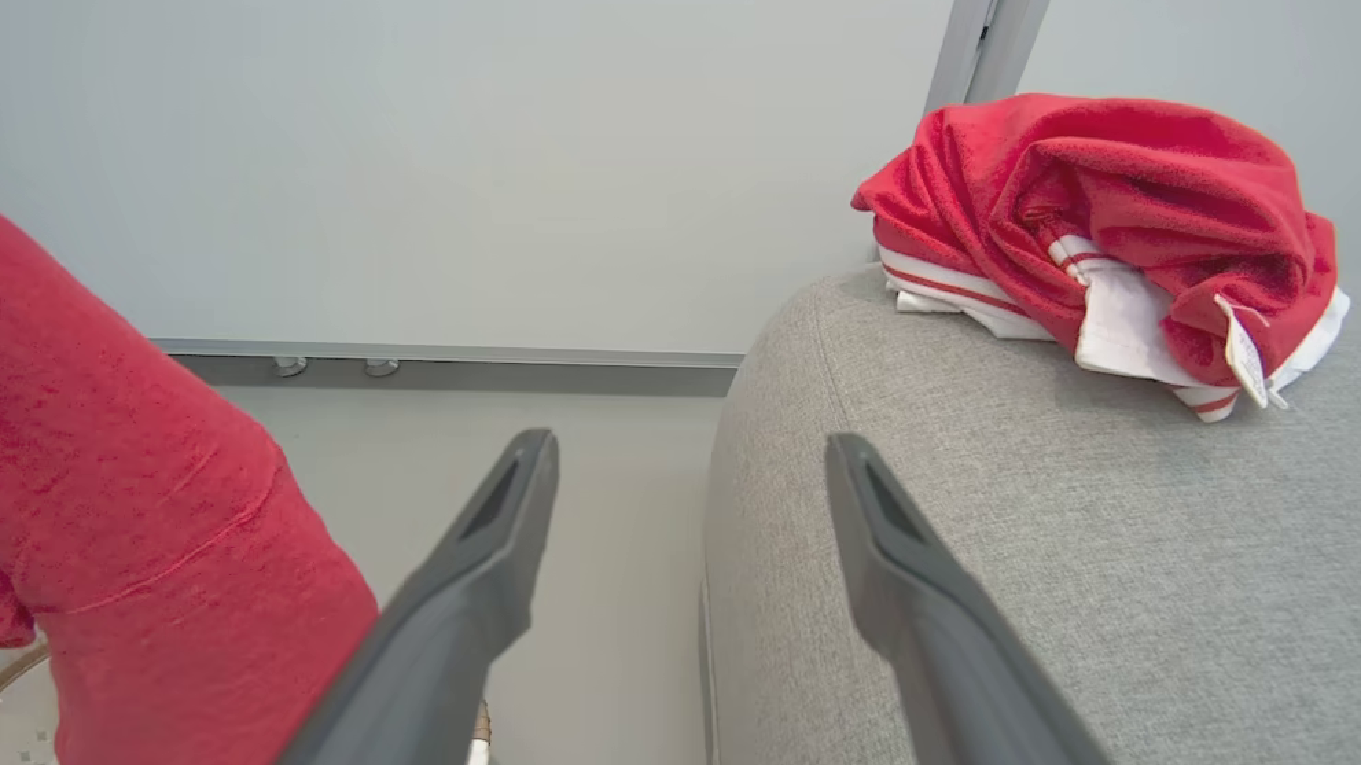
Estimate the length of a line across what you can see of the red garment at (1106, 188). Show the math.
Real span ≈ 10.2 cm
Edge pixels: (1069, 350), (1127, 99)
Span in the image = √((1127 − 1069)² + (350 − 99)²) = 258 px
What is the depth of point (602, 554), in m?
0.636
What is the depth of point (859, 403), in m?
0.311
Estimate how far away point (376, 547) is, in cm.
62.7
